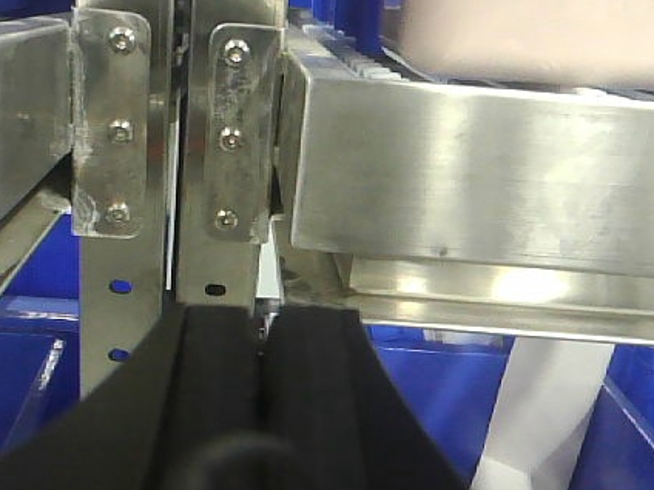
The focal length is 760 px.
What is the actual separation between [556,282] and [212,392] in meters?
0.248

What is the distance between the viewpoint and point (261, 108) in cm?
38.8

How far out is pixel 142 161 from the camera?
388mm

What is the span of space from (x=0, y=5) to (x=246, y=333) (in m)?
0.501

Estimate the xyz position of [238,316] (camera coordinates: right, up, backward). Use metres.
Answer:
(-0.013, -0.010, -0.110)

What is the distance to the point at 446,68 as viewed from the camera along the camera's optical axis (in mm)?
563

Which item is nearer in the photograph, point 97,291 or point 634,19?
point 97,291

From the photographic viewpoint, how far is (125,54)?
0.357 metres

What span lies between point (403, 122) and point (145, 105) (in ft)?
0.519

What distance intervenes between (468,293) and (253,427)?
0.811ft

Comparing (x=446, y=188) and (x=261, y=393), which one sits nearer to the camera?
(x=261, y=393)

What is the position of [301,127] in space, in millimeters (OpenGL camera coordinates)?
(-9, 43, -278)

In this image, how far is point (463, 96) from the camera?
26.7 centimetres

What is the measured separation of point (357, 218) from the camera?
279 mm

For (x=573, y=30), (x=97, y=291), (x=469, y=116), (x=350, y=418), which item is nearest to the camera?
(x=350, y=418)

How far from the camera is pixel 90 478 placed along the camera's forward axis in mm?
68

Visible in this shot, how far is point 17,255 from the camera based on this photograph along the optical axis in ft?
1.100

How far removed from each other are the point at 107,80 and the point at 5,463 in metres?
0.318

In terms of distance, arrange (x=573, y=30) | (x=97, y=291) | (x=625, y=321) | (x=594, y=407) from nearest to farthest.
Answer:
1. (x=625, y=321)
2. (x=97, y=291)
3. (x=573, y=30)
4. (x=594, y=407)

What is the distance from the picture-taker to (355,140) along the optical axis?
0.888 feet

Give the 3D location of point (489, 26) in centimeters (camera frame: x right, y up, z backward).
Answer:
(11.5, 15.6, -55.4)

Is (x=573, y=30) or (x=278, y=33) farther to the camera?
(x=573, y=30)

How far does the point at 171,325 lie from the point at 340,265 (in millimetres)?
225
